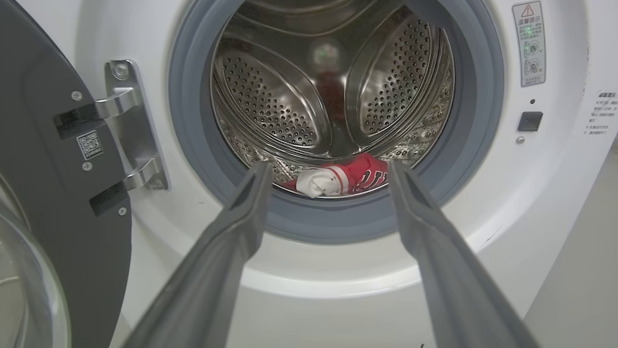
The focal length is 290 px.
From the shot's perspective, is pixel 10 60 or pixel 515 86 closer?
pixel 10 60

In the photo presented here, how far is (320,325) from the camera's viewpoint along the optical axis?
466 millimetres

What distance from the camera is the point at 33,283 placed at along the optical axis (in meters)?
0.18

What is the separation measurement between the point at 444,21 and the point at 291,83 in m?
0.42

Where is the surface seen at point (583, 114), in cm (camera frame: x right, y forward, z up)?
(28.3, 27.0, 6.0)

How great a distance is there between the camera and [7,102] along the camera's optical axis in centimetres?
20.1

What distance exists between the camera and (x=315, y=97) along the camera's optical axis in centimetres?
68.2

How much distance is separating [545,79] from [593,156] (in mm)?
111

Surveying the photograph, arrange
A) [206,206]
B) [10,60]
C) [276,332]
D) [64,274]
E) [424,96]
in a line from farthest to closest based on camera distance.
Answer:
[424,96]
[276,332]
[206,206]
[64,274]
[10,60]

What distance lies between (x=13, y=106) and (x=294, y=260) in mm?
323

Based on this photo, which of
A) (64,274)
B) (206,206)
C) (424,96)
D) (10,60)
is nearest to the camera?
(10,60)

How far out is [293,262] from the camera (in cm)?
42.0

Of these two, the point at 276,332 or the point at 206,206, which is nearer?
the point at 206,206

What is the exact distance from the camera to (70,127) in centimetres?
24.8

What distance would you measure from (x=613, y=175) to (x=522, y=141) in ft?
3.73

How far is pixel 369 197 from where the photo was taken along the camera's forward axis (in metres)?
0.44

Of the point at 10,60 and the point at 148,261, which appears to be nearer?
the point at 10,60

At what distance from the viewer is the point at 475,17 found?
245mm

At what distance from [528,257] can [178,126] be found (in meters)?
0.47

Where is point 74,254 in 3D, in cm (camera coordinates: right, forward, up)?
(-19.5, 26.4, -6.7)

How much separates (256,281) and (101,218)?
21.0 centimetres

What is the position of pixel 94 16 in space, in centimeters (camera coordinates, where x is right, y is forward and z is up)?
(-18.4, 25.4, 13.5)

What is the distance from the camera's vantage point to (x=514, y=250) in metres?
0.37
